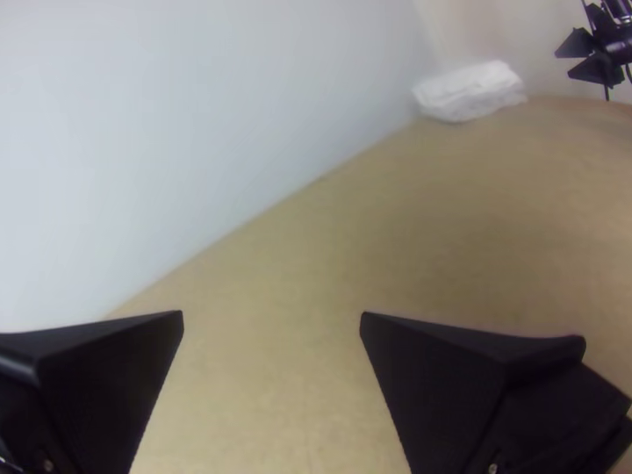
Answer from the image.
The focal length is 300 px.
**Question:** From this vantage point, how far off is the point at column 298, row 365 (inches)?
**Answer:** It's 8.5 inches away.

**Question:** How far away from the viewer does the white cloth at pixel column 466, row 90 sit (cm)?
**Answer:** Roughly 58.3 centimetres from the viewpoint.

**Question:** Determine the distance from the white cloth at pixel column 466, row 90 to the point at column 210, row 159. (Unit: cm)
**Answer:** About 63.6 centimetres, straight-line.

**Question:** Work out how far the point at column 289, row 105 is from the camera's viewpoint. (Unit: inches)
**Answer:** The camera is 29.6 inches from the point at column 289, row 105.

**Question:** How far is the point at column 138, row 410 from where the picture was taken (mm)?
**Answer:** Close to 63 millimetres.

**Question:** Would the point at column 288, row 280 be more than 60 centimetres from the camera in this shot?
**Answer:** nope

